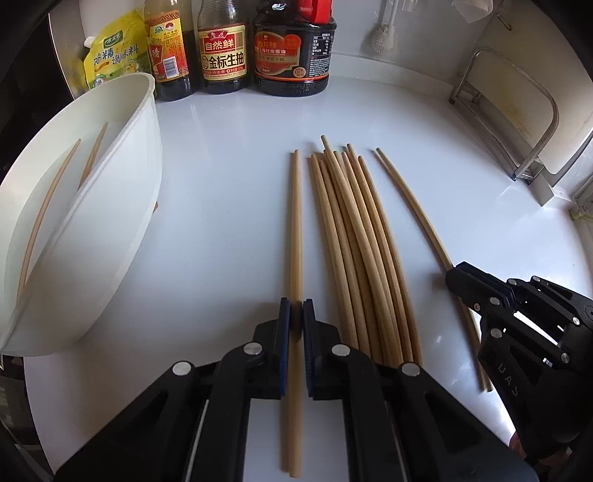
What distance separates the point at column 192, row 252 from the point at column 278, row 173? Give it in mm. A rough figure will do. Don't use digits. ninety millimetres
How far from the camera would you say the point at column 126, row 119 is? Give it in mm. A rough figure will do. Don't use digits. one hundred seventy-three millimetres
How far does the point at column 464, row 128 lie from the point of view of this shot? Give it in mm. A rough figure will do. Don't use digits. two hundred sixty-five millimetres
